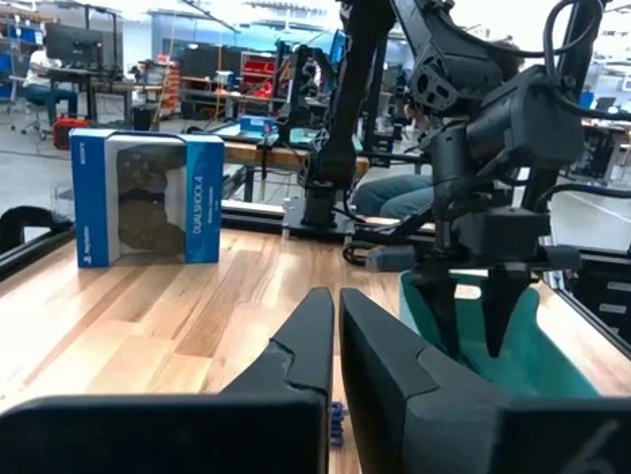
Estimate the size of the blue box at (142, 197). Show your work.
Physical size ~ 17.5 cm
Opposite edges: (74, 197), (221, 197)
Size in the image = 221 - 74 = 147 px
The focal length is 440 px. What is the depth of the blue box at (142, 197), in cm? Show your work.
Depth = focal length * physical size / size in the image = 440 * 17.5 / 147 = 52.4 cm
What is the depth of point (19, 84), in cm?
487.2
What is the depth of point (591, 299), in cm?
72.7
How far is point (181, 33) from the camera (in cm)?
462.1
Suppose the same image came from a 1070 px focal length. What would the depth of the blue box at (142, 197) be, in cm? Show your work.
Depth = focal length * physical size / size in the image = 1070 * 17.5 / 147 = 127.4 cm
